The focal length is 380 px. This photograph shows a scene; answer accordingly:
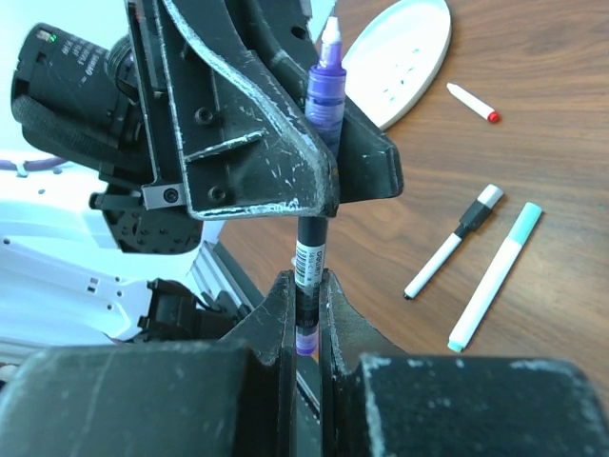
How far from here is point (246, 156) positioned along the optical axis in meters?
0.121

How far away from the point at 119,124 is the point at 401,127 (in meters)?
0.314

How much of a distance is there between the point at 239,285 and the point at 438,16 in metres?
0.464

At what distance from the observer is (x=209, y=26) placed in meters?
0.120

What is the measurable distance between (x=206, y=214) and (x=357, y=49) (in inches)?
19.94

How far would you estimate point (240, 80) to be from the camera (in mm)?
105

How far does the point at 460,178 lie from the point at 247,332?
304 millimetres

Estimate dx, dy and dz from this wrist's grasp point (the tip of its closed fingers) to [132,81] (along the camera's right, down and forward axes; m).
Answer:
(-0.096, -0.101, 0.051)

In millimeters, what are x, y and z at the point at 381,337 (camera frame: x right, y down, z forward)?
(15, 23, 83)

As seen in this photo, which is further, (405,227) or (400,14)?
(400,14)

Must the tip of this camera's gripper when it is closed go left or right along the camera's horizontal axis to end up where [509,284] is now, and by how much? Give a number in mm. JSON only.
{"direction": "right", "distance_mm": 146}

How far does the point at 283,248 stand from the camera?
54.0cm

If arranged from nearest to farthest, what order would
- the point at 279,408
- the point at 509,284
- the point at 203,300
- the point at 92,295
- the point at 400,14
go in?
the point at 279,408
the point at 509,284
the point at 92,295
the point at 400,14
the point at 203,300

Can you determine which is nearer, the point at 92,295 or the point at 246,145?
the point at 246,145

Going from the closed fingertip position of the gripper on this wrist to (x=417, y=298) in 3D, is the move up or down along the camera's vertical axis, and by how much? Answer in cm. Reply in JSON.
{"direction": "down", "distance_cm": 3.9}

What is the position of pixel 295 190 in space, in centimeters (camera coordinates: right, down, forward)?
(-0.4, -1.1, 9.6)

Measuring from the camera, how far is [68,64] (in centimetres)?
19.0

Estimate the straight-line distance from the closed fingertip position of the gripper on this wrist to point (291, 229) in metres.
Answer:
0.392

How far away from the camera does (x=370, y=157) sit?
0.311 ft

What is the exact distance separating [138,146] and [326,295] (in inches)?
6.81

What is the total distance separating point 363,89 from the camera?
0.504 m

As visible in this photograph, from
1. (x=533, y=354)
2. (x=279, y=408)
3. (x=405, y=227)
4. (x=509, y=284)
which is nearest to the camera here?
(x=279, y=408)

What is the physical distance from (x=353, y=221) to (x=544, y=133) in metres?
0.209

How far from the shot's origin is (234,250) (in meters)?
0.670

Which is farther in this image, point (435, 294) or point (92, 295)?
point (92, 295)

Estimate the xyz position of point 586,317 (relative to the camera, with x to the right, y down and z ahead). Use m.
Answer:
(0.169, 0.051, 0.228)

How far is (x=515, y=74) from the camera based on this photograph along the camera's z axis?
1.092 ft
